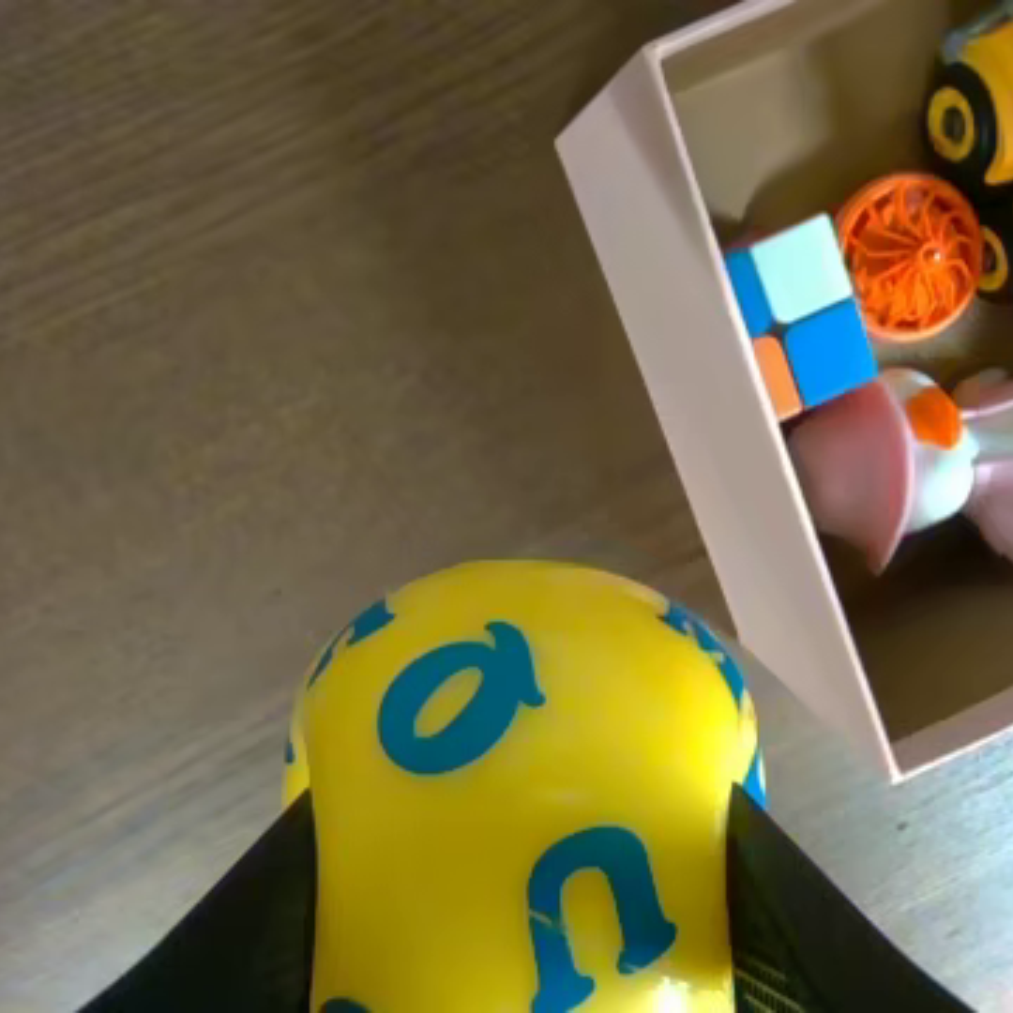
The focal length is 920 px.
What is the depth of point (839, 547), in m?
0.320
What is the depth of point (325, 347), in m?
0.290
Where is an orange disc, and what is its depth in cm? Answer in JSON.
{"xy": [907, 223], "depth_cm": 28.1}
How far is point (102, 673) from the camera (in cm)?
30.0
